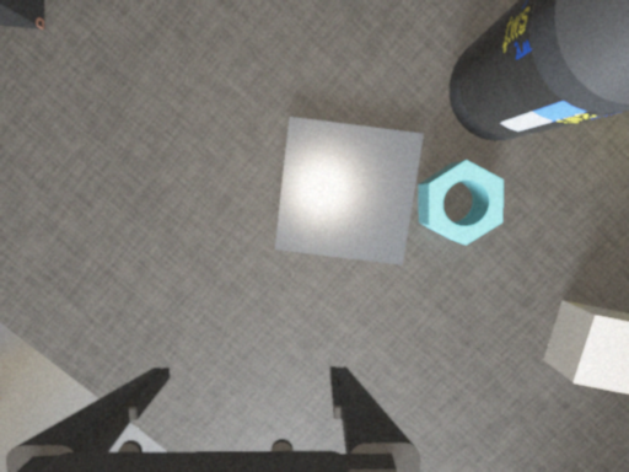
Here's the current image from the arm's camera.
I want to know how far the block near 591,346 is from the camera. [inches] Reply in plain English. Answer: Approximately 7.5 inches.
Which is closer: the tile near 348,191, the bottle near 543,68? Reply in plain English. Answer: The bottle sits closer.
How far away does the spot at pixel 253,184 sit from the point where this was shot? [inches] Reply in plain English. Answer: Looks like 8.1 inches.
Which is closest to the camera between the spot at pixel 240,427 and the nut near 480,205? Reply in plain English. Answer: It's the nut near 480,205.
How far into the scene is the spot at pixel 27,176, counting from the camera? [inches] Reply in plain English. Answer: That's 8.1 inches.
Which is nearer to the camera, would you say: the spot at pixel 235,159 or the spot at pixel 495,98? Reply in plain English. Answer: Should be the spot at pixel 495,98.
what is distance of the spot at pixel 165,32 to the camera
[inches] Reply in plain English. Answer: 7.6 inches from the camera.
